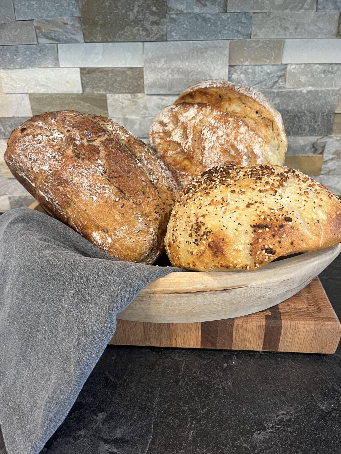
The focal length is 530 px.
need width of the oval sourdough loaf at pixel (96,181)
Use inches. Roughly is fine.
Roughly 6 inches
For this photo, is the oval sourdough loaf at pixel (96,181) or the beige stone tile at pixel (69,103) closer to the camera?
The oval sourdough loaf
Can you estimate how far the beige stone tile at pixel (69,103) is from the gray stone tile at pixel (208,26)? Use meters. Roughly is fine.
Roughly 0.28 meters
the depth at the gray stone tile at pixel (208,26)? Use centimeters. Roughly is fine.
Roughly 85 centimeters
